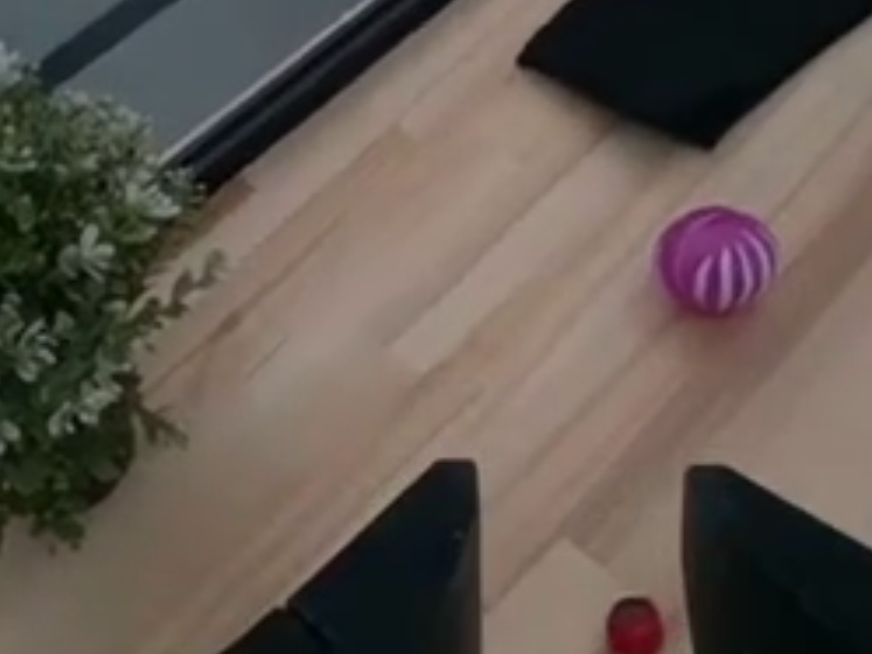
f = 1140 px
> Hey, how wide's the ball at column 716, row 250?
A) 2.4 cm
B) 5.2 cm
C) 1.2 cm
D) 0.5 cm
B
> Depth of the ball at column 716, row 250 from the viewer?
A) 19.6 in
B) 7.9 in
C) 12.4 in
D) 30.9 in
A
